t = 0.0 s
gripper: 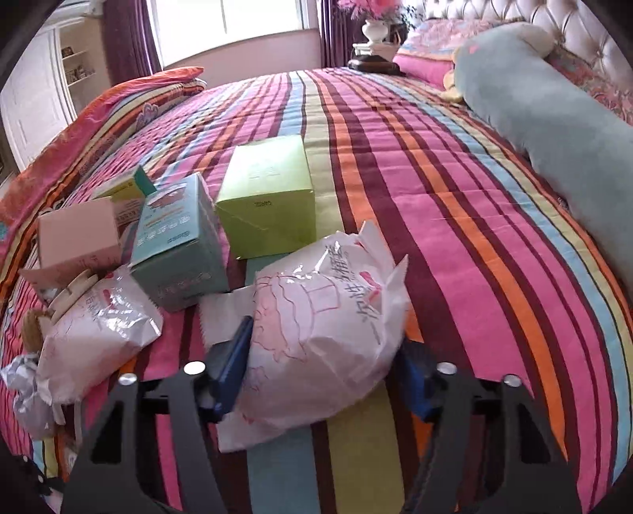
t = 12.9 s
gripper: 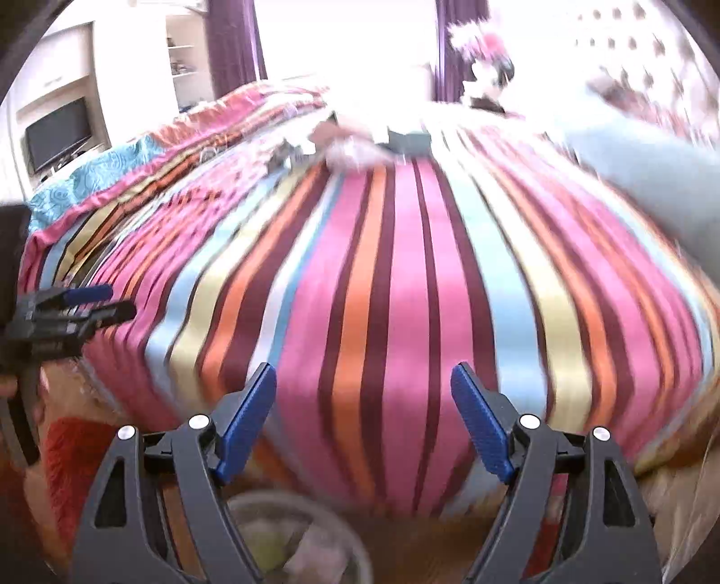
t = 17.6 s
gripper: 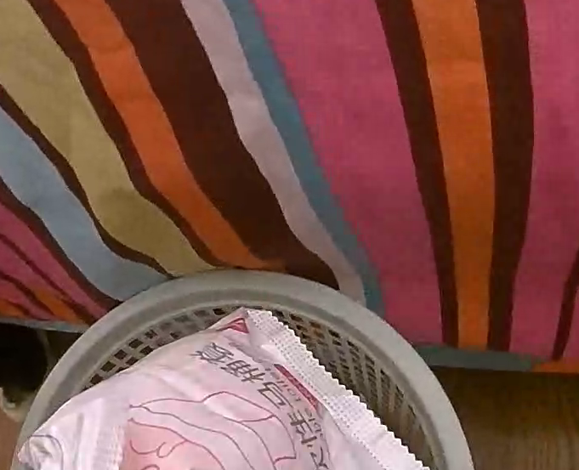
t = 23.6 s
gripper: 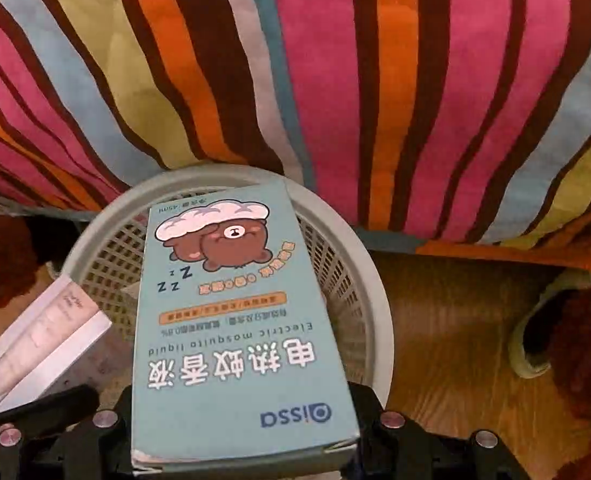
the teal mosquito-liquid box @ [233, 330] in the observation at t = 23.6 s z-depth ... 0.089 meters
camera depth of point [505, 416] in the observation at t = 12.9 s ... 0.074 meters
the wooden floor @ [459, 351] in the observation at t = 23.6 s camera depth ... 0.383 meters
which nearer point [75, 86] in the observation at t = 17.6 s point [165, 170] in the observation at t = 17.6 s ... point [75, 86] in the observation at t = 17.6 s
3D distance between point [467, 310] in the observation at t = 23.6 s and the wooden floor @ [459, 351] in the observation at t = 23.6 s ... 0.055 meters
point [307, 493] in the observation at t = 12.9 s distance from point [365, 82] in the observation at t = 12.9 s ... 3.050 meters
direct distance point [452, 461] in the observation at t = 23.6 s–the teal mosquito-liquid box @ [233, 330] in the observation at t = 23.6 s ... 0.071 meters
